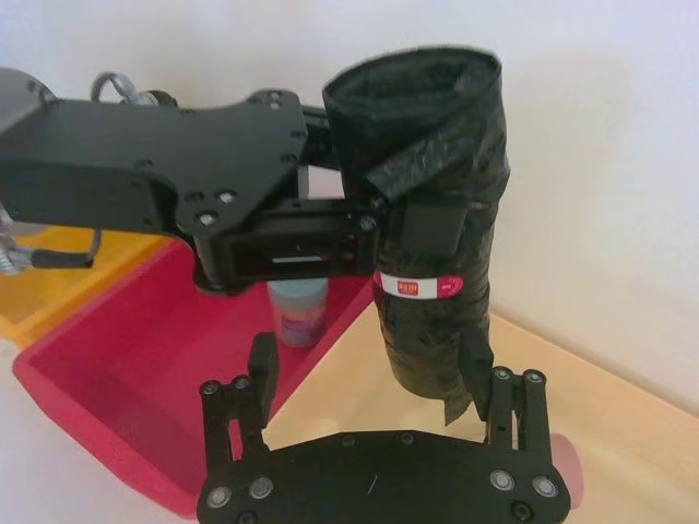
Of the two, the surface at 603,455 and the surface at 68,272, the farther is the surface at 68,272.
Of the two, the surface at 162,286 and the surface at 326,456, the farther is the surface at 162,286.
Of the two, the surface at 201,54 and the surface at 70,19, the farther is the surface at 70,19.
The surface at 326,456 and the surface at 68,272 are 0.434 m apart.
From the surface at 201,54 to the surface at 70,19 it is 0.201 m.
The distance from the camera to the surface at 28,276 is 0.423 m.
